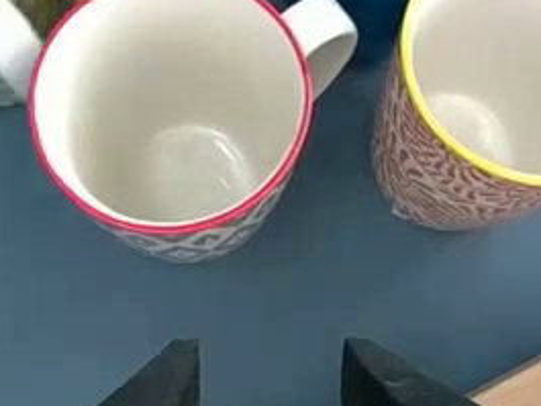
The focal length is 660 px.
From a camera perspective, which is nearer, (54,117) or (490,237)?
(54,117)

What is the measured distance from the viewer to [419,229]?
0.30 m

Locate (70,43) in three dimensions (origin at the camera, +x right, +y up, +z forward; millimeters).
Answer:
(-63, 50, 210)

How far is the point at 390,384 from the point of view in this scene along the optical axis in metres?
0.09

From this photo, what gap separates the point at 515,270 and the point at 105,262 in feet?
0.60

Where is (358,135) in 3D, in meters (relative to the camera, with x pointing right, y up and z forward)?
(0.040, 0.030, 0.316)

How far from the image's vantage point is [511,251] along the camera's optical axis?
0.992 ft

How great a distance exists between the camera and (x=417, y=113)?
0.21 metres

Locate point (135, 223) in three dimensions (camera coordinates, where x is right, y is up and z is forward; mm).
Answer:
(-40, -6, 194)

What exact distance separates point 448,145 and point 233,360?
0.439 feet

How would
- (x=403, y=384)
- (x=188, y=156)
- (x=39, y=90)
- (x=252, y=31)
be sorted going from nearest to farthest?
(x=403, y=384)
(x=39, y=90)
(x=252, y=31)
(x=188, y=156)

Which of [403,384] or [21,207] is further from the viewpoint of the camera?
[21,207]

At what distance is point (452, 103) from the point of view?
12.12 inches

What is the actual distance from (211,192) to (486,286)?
0.421ft

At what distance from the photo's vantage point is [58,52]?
206 mm

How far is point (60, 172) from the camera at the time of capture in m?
0.20

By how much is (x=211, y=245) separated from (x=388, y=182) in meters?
0.08

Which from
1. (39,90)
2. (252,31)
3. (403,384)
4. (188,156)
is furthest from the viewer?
(188,156)

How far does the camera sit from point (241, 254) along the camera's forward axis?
11.70 inches

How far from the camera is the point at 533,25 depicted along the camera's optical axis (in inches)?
9.81

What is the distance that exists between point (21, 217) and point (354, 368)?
23.9 centimetres

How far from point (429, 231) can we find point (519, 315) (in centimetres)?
5.3

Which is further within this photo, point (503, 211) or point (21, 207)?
point (21, 207)
